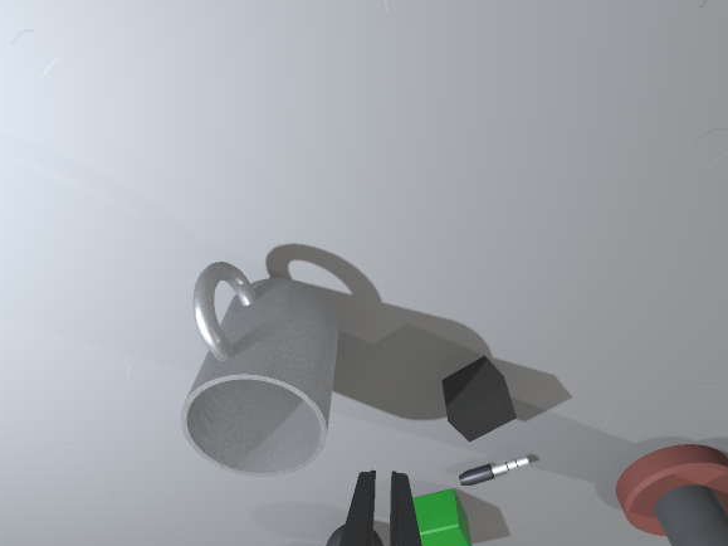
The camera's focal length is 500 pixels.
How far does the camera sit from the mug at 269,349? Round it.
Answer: 25 cm
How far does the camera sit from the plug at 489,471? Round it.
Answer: 38 cm
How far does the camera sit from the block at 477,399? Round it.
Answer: 31 cm
